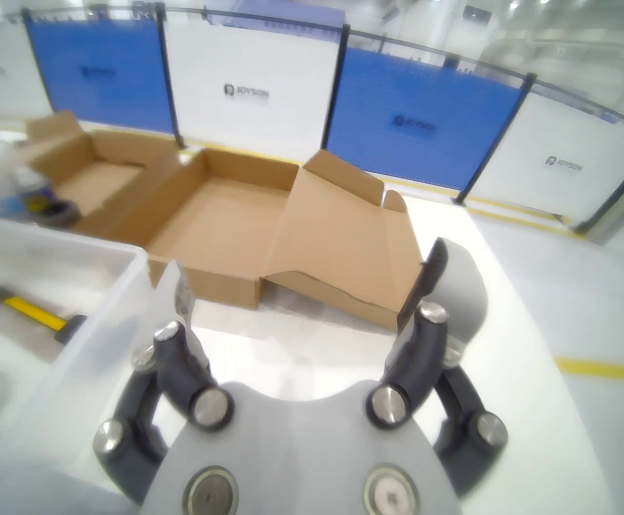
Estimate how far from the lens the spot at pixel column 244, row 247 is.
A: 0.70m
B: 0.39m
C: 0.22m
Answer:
B
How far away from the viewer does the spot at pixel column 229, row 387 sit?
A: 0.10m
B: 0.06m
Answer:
B
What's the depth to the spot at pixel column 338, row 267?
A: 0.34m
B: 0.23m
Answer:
A
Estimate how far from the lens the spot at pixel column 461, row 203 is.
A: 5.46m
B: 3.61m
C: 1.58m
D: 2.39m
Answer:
D
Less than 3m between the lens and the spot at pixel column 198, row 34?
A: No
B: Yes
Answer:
B
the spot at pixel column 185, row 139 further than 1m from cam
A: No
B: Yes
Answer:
B
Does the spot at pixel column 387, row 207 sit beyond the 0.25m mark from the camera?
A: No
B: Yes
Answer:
B
